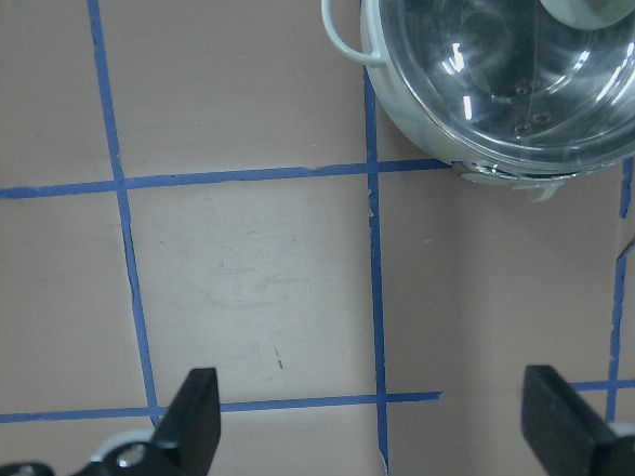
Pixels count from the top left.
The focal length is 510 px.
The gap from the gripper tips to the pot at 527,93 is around 34.2 cm.
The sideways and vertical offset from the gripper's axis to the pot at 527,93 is 14.1 cm right and 11.7 cm up.
